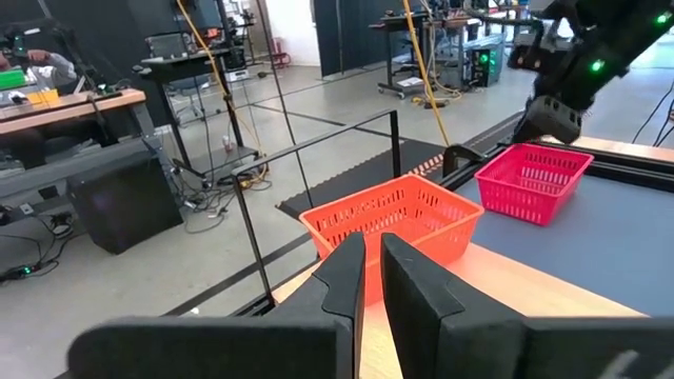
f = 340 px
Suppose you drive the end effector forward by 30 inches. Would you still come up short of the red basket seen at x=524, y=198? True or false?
false
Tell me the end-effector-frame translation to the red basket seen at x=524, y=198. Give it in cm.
It's 24.0 centimetres right, 10.9 centimetres down and 33.4 centimetres forward in the gripper's frame.
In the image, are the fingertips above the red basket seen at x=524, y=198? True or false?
False.
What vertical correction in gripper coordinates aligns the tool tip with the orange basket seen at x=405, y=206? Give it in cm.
It's 9.8 centimetres down.
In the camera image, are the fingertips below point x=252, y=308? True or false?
False.
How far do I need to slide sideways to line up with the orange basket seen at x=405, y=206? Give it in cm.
6.7 centimetres right, roughly.
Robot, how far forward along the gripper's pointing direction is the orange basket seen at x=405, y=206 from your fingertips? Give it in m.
Around 0.277 metres forward.
